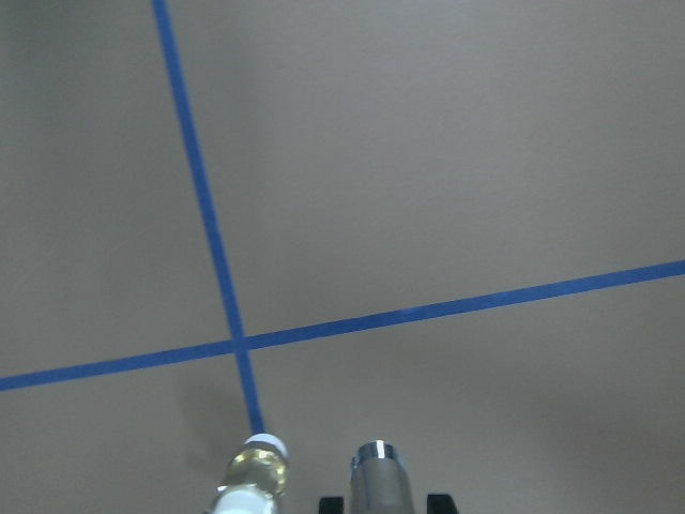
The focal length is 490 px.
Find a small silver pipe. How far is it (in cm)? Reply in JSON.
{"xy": [379, 484], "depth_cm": 16.1}
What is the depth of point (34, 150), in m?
0.349
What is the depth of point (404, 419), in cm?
35.8
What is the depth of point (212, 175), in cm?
34.8
